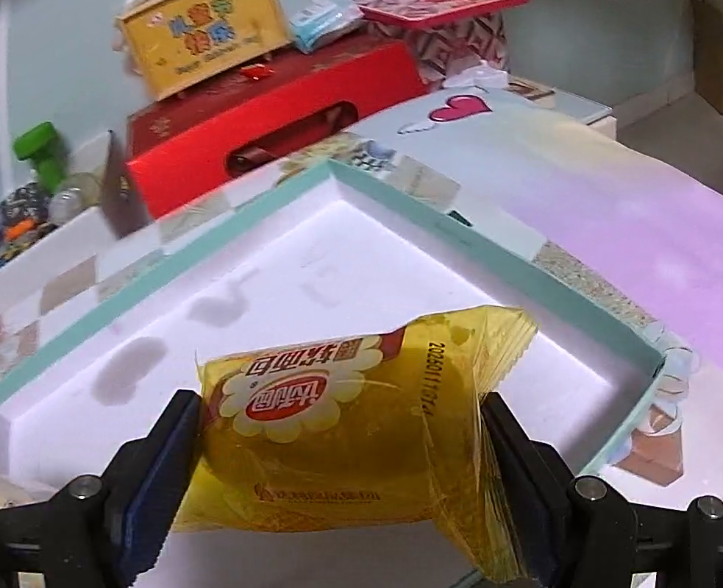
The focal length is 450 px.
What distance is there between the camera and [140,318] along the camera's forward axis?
0.26 m

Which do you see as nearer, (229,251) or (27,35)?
(229,251)

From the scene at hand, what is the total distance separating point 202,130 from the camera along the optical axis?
0.41 meters

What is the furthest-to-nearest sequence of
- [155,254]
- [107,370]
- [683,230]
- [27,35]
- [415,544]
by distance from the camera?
1. [27,35]
2. [155,254]
3. [107,370]
4. [683,230]
5. [415,544]

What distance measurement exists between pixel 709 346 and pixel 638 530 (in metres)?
0.13

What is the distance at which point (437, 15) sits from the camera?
437 millimetres

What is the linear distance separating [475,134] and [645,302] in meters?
0.19

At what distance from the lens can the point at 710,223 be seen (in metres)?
0.19

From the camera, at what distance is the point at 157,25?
445 mm

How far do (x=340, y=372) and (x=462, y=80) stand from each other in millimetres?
531

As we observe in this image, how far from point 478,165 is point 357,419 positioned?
0.762ft

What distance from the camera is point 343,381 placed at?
3.60 inches

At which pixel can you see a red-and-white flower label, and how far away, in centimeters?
(290, 396), 9.4 centimeters

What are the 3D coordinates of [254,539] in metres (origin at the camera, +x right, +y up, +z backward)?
(-0.039, -0.094, -0.151)

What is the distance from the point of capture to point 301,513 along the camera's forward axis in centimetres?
9.8

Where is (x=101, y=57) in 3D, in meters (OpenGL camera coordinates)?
(-0.370, 0.339, -0.507)

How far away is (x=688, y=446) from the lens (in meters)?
0.12

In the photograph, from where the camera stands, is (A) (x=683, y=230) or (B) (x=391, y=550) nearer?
(B) (x=391, y=550)
